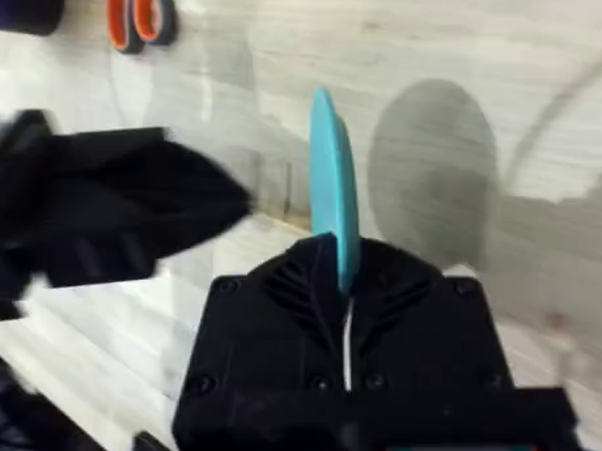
Query: Along the viewing direction, how far away is the surface at (x=76, y=17)?
Result: About 478 mm.
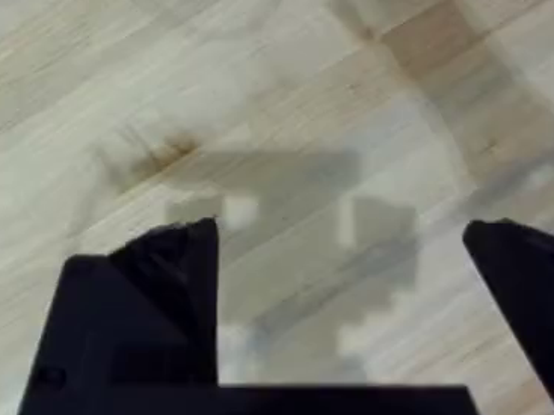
Query: Along the viewing direction, how far away is the surface at (x=23, y=129)?
Result: About 417 mm.
